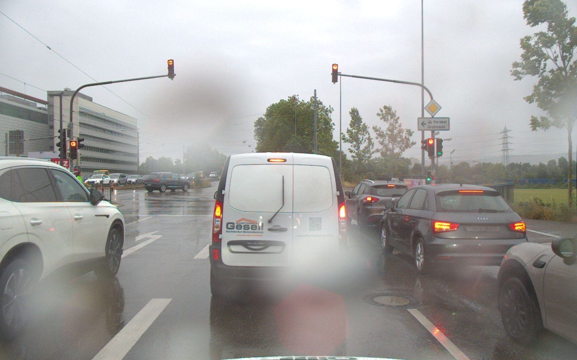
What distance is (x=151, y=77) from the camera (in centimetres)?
2278

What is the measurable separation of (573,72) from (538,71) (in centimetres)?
110

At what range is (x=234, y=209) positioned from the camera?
18.9 ft

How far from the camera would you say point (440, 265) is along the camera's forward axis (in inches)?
289

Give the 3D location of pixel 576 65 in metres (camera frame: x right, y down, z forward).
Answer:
(10.06, -3.79, 17.21)

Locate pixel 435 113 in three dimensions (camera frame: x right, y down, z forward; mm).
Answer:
(6815, -2912, 23223)

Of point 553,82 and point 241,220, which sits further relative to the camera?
point 553,82

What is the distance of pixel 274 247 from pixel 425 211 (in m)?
2.88

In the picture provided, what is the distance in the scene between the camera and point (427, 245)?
24.9ft

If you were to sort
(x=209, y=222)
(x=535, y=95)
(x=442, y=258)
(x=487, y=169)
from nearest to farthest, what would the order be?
(x=209, y=222), (x=442, y=258), (x=535, y=95), (x=487, y=169)

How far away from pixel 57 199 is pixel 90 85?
19.1 m

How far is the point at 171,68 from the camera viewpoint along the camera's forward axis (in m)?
22.5

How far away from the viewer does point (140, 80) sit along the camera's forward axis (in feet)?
74.9

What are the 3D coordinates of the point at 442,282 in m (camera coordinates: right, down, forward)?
(2.25, 1.52, 7.32)

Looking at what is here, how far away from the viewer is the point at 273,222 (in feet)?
18.8

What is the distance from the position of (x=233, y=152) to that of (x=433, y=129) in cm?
1898

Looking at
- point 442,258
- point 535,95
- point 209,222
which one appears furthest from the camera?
point 535,95

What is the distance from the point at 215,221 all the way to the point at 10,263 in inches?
86.7

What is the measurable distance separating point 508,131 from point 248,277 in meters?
19.9

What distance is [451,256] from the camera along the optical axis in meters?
7.23

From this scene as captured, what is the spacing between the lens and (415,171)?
76.9ft

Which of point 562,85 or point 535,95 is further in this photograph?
point 535,95
